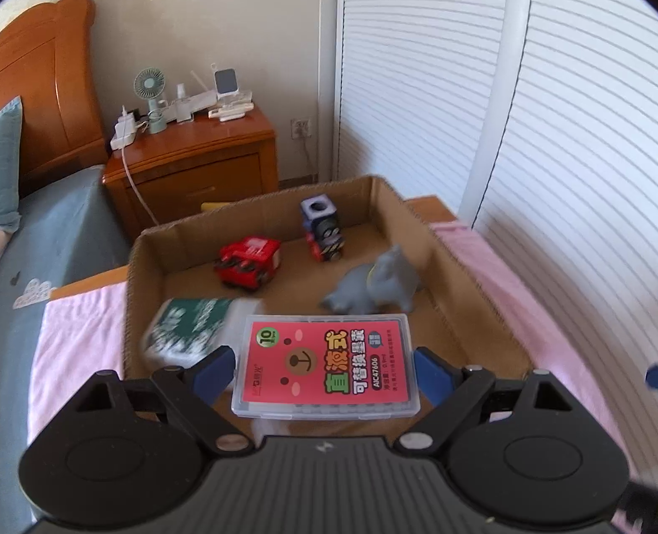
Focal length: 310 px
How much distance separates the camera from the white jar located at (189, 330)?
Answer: Maybe 7.6 inches.
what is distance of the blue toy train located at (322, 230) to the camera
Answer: It's about 11.1 inches away.
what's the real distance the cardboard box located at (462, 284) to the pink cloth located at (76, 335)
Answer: Best guess: 14.8 inches.
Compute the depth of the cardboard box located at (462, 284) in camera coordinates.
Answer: Close to 8.7 inches.
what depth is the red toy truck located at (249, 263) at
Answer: The red toy truck located at (249, 263) sits about 10.5 inches away.
